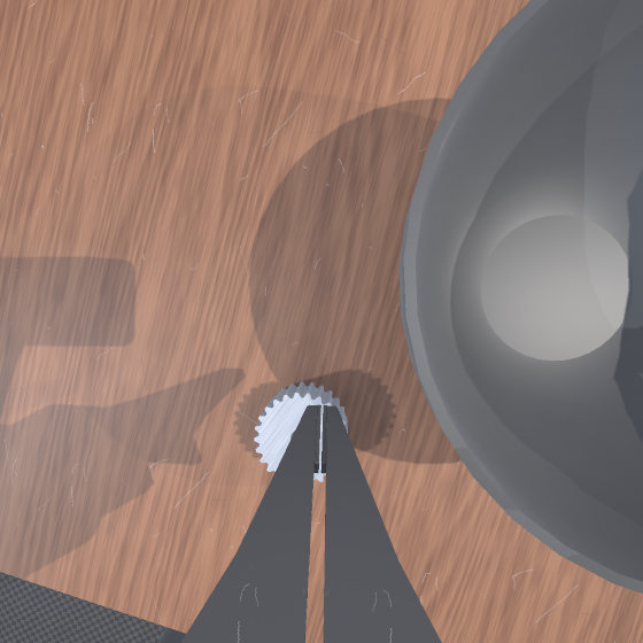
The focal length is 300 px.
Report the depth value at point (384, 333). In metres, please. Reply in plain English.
The camera is separated from point (384, 333) by 0.152 meters.
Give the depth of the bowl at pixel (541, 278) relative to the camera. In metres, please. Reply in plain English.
The distance between the camera and the bowl at pixel (541, 278) comes out to 0.143 meters.
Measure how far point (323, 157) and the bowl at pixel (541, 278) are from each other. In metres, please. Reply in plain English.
The distance from point (323, 157) to the bowl at pixel (541, 278) is 0.122 meters.
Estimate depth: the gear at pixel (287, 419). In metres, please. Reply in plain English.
From where the picture was taken, the gear at pixel (287, 419) is about 0.137 meters away.
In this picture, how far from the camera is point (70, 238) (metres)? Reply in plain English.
The range from the camera to point (70, 238) is 0.160 meters.
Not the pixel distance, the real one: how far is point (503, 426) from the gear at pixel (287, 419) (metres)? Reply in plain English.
The actual distance between point (503, 426) and the gear at pixel (287, 419) is close to 0.092 meters.
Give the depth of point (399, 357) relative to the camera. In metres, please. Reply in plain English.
The distance between the lens and point (399, 357) is 0.152 meters.
